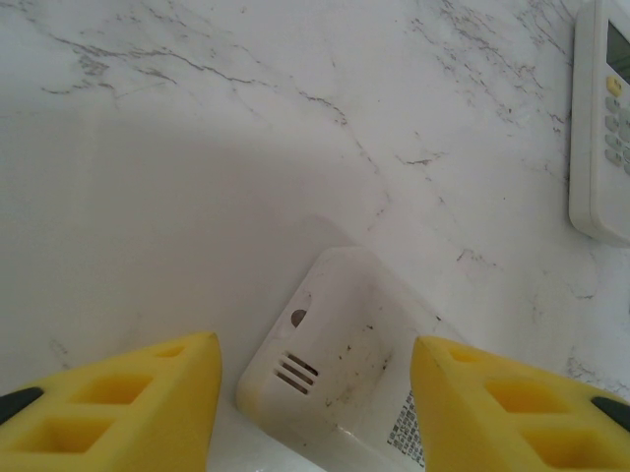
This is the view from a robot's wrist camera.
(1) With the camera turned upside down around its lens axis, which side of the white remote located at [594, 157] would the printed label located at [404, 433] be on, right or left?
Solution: Right
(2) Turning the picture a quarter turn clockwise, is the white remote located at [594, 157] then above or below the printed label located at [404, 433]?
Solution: Below
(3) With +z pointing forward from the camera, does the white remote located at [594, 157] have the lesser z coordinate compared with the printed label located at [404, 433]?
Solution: No
